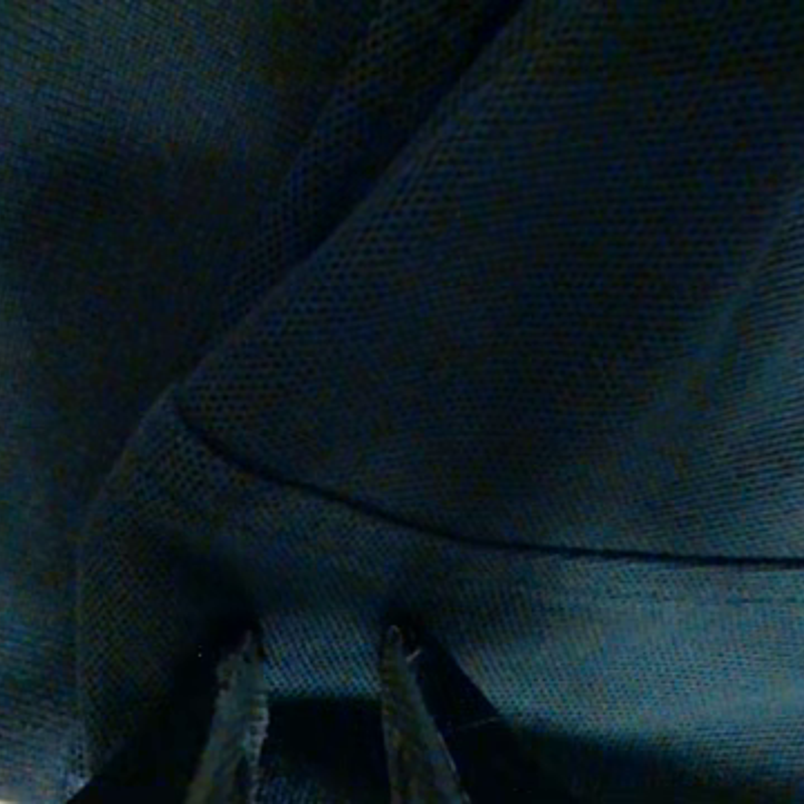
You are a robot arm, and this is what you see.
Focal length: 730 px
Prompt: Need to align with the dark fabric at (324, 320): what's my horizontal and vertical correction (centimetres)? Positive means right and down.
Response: [0.1, -4.3]

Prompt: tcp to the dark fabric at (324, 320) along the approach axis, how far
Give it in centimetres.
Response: 1.1

